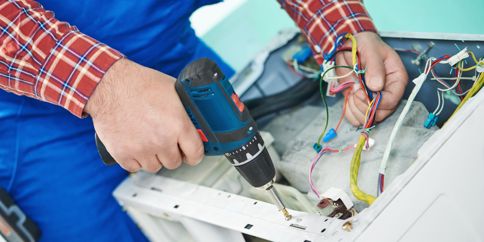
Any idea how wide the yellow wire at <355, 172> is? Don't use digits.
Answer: One centimetre.
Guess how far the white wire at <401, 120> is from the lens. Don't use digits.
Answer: Forty-seven centimetres.
